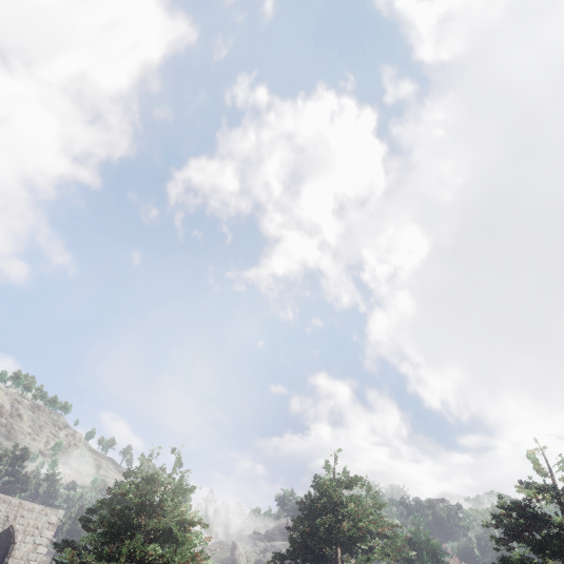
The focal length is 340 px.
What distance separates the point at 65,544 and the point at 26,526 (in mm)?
9170

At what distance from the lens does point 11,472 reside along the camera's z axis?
47011 mm

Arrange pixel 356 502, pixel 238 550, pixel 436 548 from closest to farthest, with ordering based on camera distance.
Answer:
1. pixel 356 502
2. pixel 436 548
3. pixel 238 550

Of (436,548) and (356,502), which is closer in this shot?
(356,502)

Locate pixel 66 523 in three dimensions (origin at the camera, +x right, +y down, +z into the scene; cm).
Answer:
(-3509, 3921, 5156)

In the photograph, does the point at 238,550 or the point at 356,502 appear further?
the point at 238,550

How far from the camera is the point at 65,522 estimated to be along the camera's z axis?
51352mm

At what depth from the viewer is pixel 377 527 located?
53.6 ft

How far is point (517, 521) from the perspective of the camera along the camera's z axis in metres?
11.9

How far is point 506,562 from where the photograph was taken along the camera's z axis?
10.7 m

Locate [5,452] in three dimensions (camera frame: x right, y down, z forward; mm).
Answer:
(-41882, 25848, 47901)

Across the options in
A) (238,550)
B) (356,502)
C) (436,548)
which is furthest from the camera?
(238,550)

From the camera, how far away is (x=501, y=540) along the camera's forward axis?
11461 mm

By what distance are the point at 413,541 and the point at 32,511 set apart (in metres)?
28.7

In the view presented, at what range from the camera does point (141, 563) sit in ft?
33.3

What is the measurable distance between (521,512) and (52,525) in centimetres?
2843

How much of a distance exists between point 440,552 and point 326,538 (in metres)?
15.9

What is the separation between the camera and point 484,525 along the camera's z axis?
1235 cm

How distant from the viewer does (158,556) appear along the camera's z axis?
10425mm

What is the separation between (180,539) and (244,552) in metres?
70.5

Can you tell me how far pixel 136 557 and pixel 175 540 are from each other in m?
1.23

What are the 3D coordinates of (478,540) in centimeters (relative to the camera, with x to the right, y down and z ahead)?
(3429, 4583, 5987)
